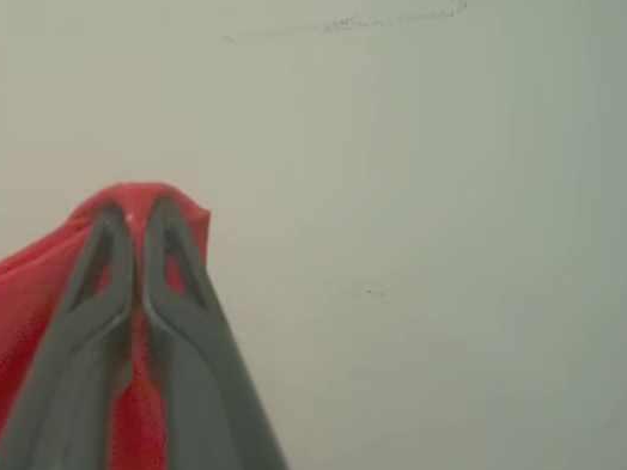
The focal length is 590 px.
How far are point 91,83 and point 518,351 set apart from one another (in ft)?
0.797

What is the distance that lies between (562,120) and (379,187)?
80mm

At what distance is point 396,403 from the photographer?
10.85 inches

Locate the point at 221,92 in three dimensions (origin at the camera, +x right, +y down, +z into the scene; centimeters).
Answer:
(-4.5, -7.2, 29.0)

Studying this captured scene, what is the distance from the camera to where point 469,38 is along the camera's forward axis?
279 millimetres

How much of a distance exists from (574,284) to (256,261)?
13.3 centimetres

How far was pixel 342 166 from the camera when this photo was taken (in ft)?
0.896

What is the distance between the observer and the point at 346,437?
0.274 meters

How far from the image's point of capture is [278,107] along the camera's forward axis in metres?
0.283

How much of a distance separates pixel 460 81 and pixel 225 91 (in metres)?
0.107

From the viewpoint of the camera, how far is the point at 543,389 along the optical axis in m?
0.284

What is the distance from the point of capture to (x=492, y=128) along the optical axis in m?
0.274

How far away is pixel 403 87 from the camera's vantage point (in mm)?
277

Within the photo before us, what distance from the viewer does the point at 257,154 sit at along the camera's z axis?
0.282m

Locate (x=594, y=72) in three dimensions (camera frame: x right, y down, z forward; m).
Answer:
(0.117, -0.070, 0.282)

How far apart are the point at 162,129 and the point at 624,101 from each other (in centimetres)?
20.9

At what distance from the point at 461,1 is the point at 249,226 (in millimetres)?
139

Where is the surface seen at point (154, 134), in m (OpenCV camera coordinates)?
(-0.084, -0.054, 0.302)
